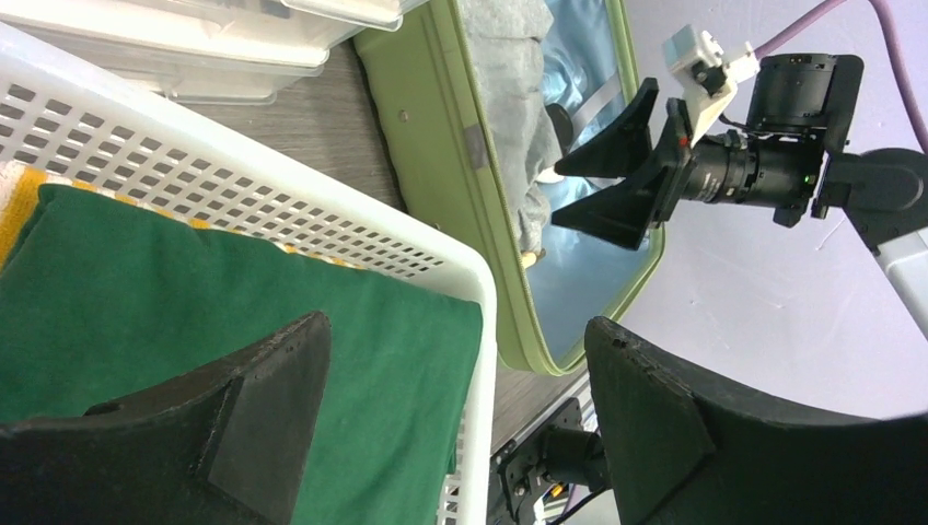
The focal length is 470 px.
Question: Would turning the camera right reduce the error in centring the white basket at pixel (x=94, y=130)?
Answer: no

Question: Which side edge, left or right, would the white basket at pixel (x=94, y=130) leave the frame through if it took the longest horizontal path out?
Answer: right

